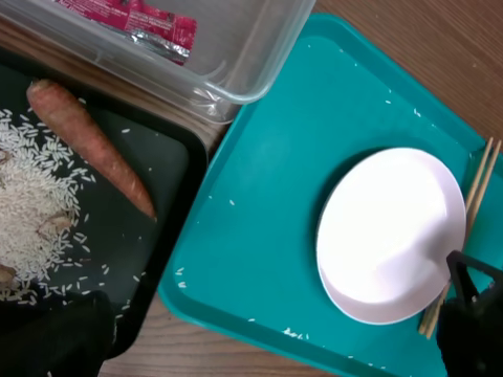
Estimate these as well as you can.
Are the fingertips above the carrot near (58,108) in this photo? nope
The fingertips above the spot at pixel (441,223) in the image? nope
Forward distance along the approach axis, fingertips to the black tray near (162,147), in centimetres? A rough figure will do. around 20 centimetres
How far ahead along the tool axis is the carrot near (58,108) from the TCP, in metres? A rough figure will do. around 0.16 metres
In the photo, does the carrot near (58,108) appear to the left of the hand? yep
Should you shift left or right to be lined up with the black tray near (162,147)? left
